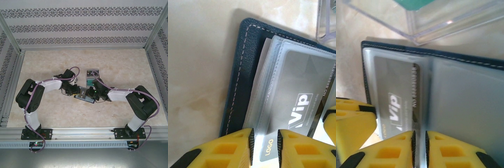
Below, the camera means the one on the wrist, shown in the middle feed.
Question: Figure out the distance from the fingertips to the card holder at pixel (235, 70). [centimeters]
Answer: 5.0 cm

